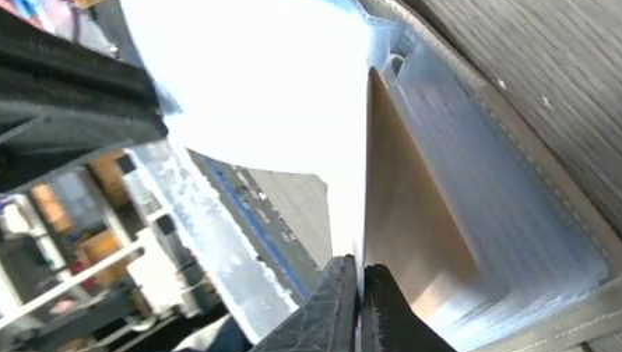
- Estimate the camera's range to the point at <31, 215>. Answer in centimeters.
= 391.7
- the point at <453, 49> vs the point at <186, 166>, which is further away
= point at <186, 166>
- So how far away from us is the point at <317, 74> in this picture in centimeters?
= 15.9
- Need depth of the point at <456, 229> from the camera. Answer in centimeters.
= 13.4
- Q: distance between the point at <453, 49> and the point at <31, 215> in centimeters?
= 418.1
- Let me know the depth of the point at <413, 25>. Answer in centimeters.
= 13.4
